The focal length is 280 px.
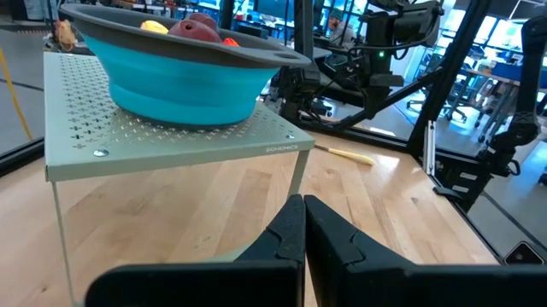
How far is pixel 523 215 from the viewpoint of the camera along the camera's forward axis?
106.18 inches

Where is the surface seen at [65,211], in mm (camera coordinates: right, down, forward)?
(-256, 68, 333)

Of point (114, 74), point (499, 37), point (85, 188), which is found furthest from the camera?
point (499, 37)

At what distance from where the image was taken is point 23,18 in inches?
162.38

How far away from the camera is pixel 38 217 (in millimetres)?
319

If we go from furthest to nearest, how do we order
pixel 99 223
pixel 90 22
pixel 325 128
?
pixel 325 128
pixel 99 223
pixel 90 22

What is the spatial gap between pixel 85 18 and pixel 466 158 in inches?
37.02

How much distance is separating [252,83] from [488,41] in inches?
215.54

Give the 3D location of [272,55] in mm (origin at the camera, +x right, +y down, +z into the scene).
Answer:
(-2, -73, 200)

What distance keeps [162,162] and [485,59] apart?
5.357m

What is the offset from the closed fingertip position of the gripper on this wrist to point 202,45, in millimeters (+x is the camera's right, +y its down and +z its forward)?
(-58, -92, 71)

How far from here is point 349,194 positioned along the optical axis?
1.688ft

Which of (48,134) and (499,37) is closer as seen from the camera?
(48,134)

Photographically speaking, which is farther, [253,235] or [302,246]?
[253,235]

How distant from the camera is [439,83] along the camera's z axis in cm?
71.1

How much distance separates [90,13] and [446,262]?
0.531 meters

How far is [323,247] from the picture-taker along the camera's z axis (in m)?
0.074

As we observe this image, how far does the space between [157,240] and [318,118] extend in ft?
1.931

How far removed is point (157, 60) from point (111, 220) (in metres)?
0.239

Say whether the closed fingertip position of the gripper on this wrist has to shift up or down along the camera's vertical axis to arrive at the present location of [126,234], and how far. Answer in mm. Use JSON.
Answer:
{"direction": "down", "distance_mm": 73}

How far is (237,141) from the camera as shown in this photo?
0.834 feet

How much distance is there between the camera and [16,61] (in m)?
3.219

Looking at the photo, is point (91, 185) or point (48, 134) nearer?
point (48, 134)

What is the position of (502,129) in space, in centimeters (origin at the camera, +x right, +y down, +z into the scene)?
(64.6, -7.8, 78.1)

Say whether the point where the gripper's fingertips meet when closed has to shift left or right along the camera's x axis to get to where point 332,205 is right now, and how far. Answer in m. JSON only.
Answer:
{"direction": "right", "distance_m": 0.086}

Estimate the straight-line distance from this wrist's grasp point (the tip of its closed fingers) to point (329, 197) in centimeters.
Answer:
39.4

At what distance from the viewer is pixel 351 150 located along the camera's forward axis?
71.6cm
